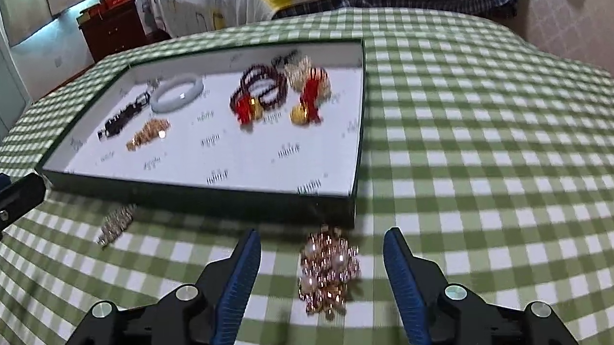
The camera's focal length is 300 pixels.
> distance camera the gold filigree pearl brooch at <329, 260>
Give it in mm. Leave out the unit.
151
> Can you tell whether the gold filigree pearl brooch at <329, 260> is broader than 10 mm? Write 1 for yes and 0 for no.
1
